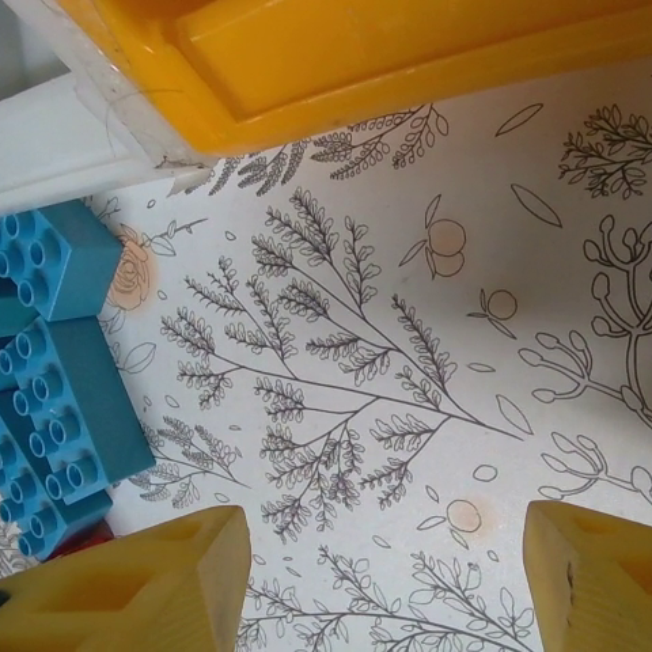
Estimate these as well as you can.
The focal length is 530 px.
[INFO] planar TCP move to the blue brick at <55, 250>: 11 cm left, then 2 cm up
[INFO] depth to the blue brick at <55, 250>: 17 cm
